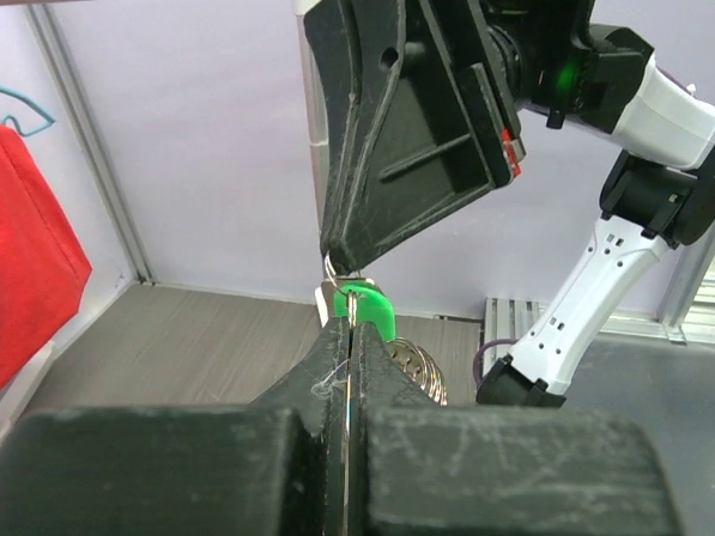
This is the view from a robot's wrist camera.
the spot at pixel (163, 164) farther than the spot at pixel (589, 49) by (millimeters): 585
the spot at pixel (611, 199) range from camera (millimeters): 464
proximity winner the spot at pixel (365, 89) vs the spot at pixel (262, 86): spot at pixel (365, 89)
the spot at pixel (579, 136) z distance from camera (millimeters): 660
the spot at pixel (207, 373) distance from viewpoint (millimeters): 744
